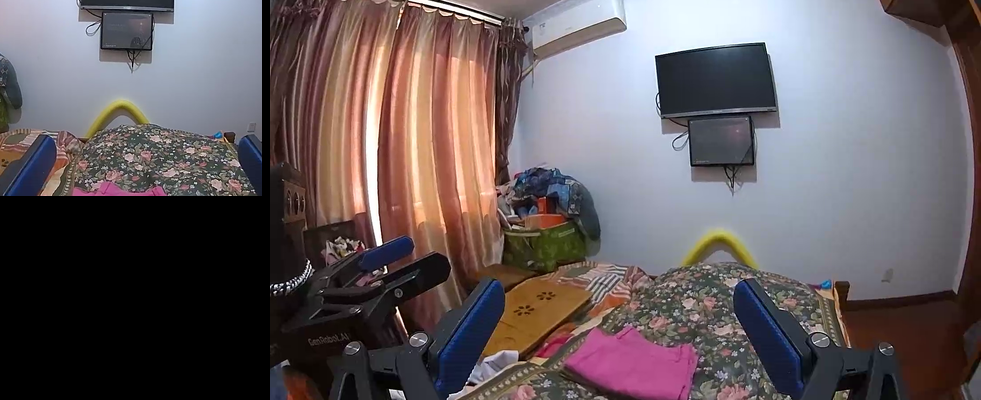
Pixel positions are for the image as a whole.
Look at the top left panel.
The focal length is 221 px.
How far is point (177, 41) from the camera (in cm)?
178.1
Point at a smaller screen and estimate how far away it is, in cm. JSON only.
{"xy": [126, 30], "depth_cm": 164.5}
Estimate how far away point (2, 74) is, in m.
1.44
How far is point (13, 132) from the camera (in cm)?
110.6
